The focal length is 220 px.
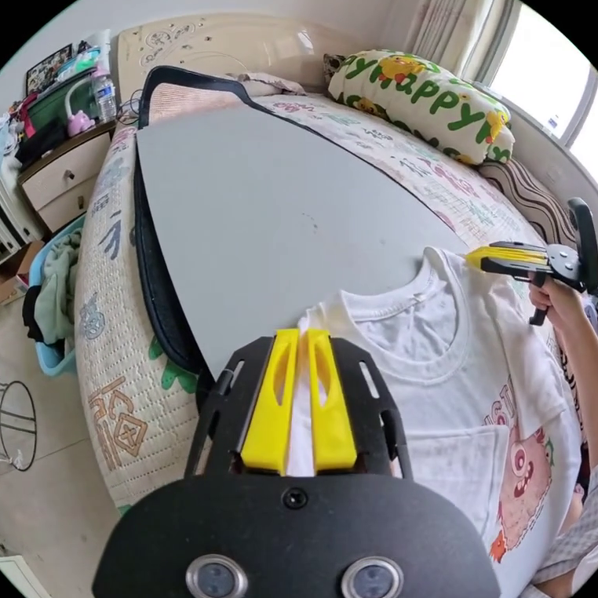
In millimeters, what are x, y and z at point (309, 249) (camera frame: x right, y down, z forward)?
(15, -68, 304)

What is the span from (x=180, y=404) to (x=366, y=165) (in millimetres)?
652

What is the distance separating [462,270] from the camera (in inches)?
12.53

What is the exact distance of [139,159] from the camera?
44.8 centimetres

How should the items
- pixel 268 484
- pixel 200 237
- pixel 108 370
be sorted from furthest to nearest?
pixel 200 237
pixel 108 370
pixel 268 484

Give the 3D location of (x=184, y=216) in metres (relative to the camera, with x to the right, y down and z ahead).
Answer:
(-0.181, -0.134, 0.312)

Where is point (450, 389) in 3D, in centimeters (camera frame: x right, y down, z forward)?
(19.0, 10.7, 21.9)

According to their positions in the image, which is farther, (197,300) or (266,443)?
(197,300)

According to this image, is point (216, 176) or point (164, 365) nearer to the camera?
point (164, 365)

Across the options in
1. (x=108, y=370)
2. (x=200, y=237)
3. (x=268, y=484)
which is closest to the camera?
(x=268, y=484)

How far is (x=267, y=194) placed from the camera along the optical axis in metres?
0.367

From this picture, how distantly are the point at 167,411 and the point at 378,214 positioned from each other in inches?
17.53

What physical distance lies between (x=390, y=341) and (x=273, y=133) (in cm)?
68.0

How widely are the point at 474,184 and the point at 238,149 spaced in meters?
0.999

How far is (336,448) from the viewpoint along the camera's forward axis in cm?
5.8

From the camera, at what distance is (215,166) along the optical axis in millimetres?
412

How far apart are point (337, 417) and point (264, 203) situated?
13.91 inches

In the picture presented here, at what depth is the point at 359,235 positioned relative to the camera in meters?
0.341

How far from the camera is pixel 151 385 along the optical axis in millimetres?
199

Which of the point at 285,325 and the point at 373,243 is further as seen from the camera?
the point at 373,243

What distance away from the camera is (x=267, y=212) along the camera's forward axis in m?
0.338

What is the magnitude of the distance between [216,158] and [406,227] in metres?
0.440

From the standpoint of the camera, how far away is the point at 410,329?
252 mm
